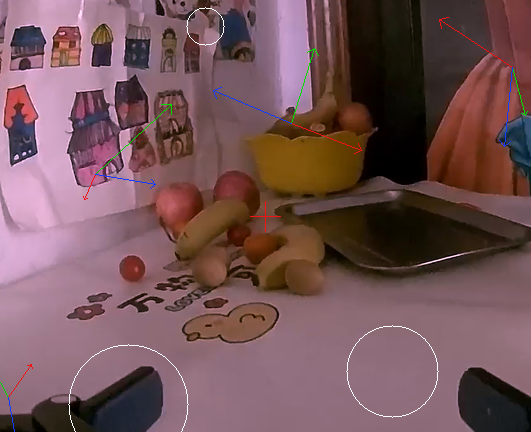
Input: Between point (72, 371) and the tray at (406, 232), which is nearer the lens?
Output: point (72, 371)
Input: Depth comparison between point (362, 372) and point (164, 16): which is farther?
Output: point (164, 16)
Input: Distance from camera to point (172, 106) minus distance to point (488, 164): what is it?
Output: -28.5 centimeters
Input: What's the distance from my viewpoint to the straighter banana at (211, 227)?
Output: 47.2 centimeters
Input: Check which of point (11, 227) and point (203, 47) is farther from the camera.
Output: point (203, 47)
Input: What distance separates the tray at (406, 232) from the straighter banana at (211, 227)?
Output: 20.9 centimeters
